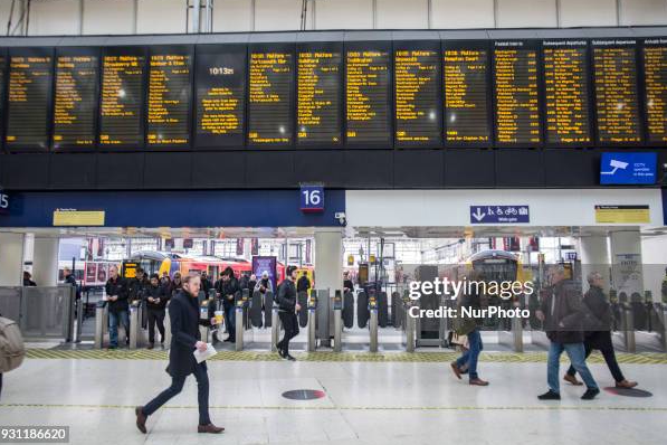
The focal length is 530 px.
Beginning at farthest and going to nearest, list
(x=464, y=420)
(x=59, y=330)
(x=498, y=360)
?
(x=59, y=330)
(x=498, y=360)
(x=464, y=420)

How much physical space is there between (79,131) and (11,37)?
308cm

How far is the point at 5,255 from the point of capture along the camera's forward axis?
1278 centimetres

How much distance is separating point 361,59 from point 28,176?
7902 mm

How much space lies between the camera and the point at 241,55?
11862mm

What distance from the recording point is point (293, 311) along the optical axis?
1004 centimetres

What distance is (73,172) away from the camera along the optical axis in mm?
11934

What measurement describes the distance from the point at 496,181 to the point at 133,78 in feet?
27.4

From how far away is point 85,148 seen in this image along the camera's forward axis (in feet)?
39.0

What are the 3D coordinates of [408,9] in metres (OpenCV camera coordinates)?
(1.90, -5.39, 13.47)

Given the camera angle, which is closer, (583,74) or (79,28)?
(583,74)

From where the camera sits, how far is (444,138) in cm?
1152

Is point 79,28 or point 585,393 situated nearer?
point 585,393

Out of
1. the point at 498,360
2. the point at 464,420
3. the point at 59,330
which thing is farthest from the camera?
the point at 59,330

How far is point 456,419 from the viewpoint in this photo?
6160 mm

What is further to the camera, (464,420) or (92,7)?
(92,7)

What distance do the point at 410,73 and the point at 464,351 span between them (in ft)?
20.5

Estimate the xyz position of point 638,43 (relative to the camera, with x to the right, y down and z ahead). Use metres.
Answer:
(6.63, -3.90, 11.55)

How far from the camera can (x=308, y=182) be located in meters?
11.6

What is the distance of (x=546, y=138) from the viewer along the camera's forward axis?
11437mm

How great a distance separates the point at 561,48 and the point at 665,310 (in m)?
5.97

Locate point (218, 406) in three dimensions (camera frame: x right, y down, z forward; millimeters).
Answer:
(-1446, 2309, 6694)

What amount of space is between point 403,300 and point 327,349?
210 centimetres
